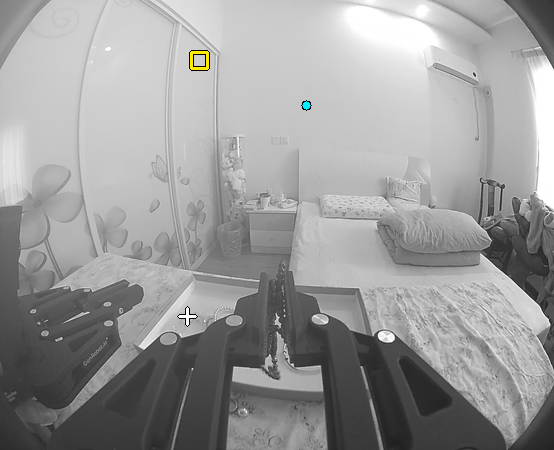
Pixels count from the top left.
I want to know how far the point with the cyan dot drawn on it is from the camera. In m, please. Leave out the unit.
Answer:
1.93
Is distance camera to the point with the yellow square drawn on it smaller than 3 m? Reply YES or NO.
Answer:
YES.
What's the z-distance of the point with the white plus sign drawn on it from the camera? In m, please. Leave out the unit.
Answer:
0.31
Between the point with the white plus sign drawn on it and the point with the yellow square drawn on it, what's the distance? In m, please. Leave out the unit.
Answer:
2.16
